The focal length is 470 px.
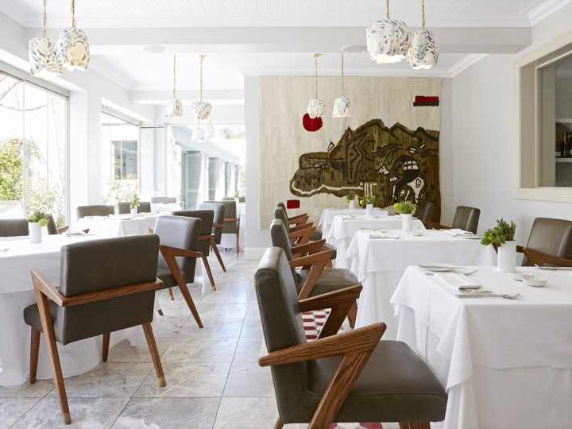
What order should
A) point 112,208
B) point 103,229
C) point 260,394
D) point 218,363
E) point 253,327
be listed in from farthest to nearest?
point 112,208, point 103,229, point 253,327, point 218,363, point 260,394

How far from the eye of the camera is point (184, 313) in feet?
13.6

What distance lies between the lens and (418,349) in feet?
6.69

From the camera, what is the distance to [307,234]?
15.6ft

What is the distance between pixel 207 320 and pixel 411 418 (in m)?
2.63

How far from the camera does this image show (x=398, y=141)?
7.23 m

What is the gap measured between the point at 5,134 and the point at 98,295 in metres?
4.24

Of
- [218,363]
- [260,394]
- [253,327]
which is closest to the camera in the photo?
[260,394]

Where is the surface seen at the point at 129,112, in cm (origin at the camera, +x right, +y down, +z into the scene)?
(-289, -188, 860)

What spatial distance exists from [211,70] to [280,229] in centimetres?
509

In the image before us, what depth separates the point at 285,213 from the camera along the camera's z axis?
5043 millimetres

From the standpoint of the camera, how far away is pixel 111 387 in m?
2.62

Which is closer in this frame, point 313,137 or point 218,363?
point 218,363

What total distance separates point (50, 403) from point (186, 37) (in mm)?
3856

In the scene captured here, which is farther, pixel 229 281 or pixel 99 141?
pixel 99 141

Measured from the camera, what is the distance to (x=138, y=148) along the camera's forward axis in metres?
9.63

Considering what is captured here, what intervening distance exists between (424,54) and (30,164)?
5268 mm

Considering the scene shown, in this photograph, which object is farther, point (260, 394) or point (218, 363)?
point (218, 363)

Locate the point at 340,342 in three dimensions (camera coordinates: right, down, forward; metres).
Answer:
(0.18, 0.41, 1.50)

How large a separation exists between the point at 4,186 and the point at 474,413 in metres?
5.78

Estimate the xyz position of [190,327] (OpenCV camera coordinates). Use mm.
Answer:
(-763, 903, 3718)

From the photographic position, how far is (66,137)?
273 inches

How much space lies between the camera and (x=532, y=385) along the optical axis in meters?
1.59
